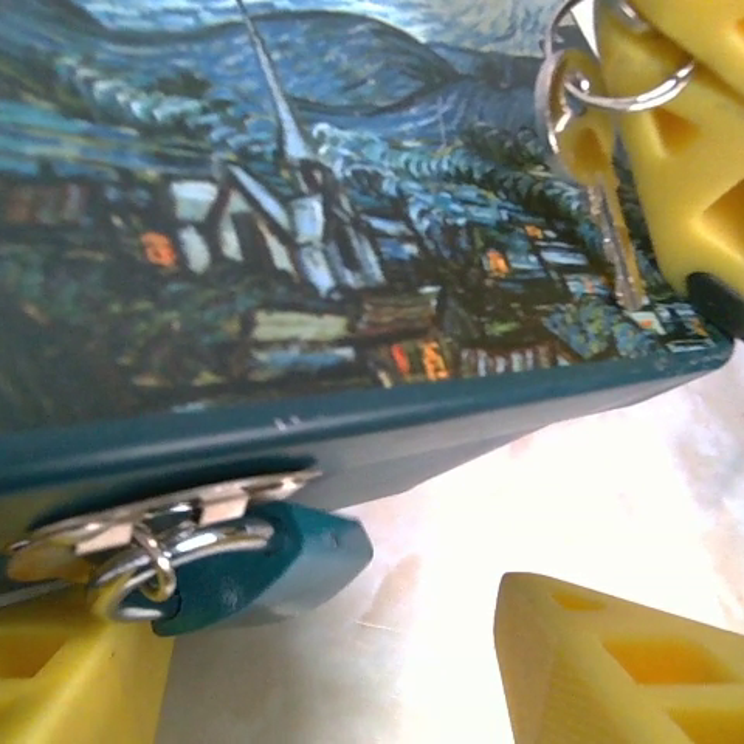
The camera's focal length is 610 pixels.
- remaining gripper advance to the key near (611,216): 0.8 cm
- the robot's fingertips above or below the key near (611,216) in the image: below
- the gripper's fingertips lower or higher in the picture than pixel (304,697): higher
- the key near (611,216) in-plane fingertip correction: 3.4 cm to the right, 5.7 cm up
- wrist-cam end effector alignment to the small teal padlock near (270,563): 0.7 cm to the left, 2.4 cm up
